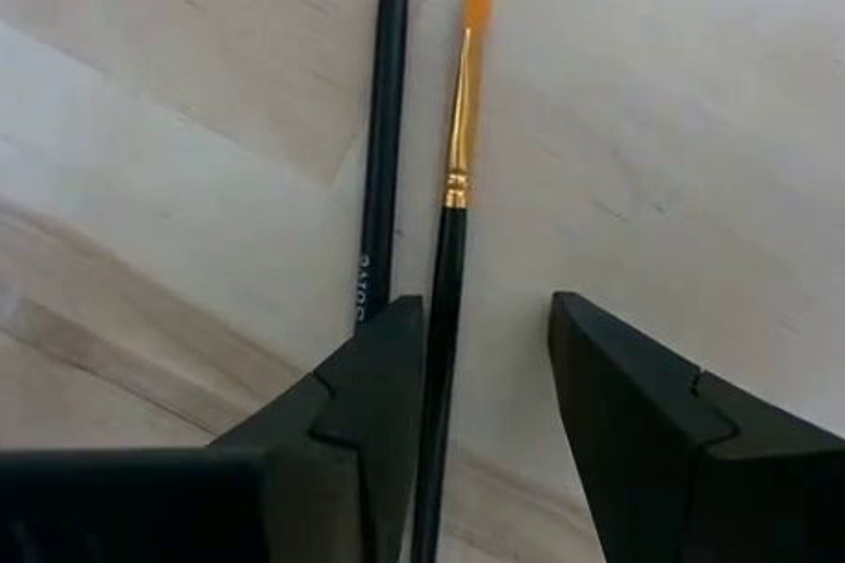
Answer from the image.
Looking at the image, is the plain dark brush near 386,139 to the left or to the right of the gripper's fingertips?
left
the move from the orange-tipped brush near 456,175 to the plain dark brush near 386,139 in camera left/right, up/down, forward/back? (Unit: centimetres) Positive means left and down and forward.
(1.2, -0.6, -0.1)
